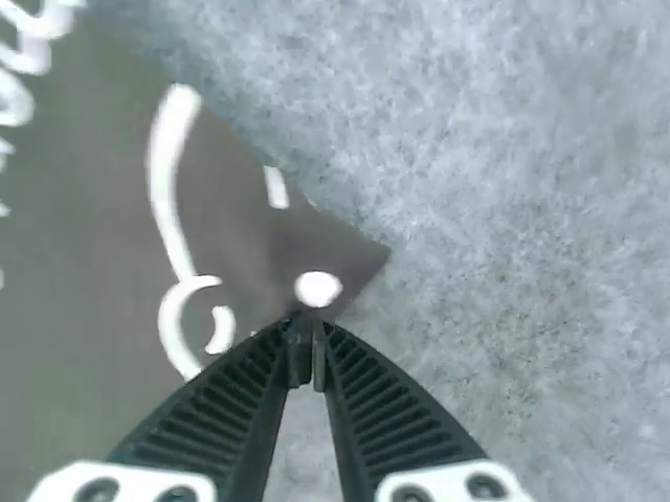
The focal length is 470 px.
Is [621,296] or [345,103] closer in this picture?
[345,103]

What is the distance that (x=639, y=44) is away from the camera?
0.13 m

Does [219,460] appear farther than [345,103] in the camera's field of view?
No

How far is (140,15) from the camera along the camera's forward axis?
0.11 meters

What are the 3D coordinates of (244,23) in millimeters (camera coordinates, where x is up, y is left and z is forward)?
(56, 25, 117)

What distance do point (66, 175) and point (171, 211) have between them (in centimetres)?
2.5

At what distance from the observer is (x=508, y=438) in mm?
160

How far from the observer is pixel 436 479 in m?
0.07

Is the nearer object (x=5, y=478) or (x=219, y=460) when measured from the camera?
(x=219, y=460)

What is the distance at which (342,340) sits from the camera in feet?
0.40

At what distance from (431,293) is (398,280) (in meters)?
0.01

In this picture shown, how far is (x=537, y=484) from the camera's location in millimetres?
167

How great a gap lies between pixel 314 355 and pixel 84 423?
0.07 meters

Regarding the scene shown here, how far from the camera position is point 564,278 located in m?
0.15

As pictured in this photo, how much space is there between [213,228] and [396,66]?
0.06m

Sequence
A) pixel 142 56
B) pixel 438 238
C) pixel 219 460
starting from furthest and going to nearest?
pixel 438 238 → pixel 142 56 → pixel 219 460

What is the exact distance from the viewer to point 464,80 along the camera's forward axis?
12.7 centimetres

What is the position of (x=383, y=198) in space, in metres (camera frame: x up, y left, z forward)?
(0.015, -0.011, 0.133)

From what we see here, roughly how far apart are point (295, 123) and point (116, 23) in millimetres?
48

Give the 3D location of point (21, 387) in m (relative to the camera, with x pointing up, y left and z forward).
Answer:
(-0.036, 0.086, 0.126)

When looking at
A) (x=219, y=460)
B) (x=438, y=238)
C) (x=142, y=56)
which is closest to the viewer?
(x=219, y=460)

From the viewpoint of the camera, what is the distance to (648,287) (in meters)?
0.15
